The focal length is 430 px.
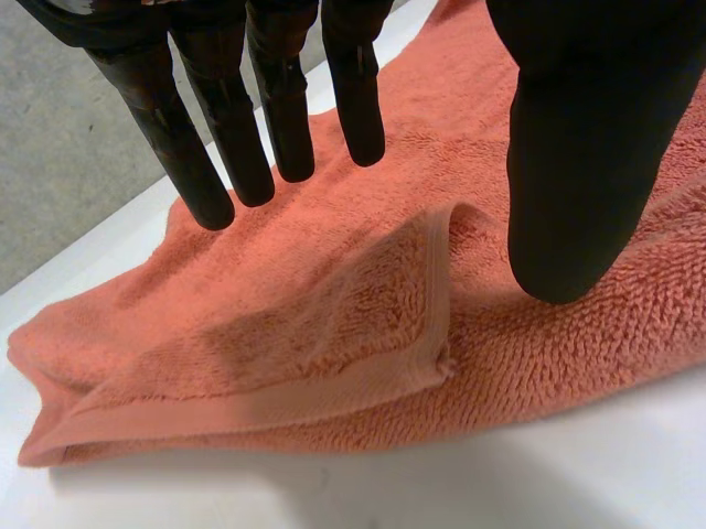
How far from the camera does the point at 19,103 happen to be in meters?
0.554

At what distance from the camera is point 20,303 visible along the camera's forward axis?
578 mm

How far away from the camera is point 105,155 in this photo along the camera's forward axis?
2.015 ft

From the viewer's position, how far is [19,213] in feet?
1.901

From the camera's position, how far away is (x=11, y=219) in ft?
1.892

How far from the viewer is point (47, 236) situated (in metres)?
0.615

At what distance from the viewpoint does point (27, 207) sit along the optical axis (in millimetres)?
583

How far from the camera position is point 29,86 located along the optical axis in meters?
0.558

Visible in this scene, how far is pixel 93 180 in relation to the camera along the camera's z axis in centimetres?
61.8
